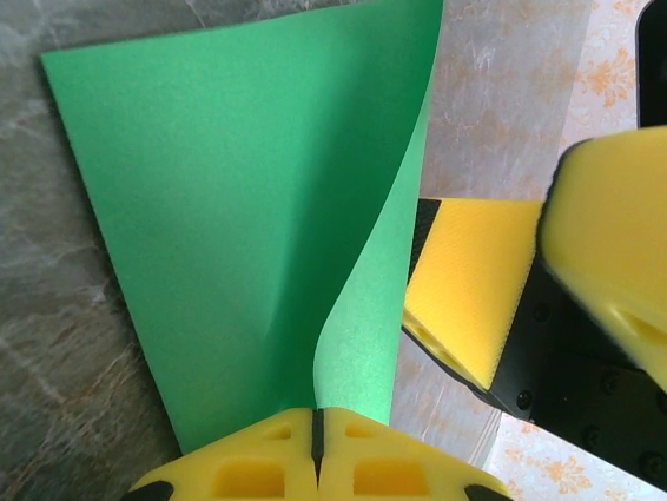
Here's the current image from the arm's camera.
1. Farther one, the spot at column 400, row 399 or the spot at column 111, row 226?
The spot at column 400, row 399 is farther.
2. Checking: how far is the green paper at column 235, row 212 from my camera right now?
It's roughly 7.5 cm from the lens.
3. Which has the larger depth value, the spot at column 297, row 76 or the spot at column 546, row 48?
The spot at column 546, row 48 is farther.
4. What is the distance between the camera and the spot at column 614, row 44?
I'd estimate 51.7 cm.
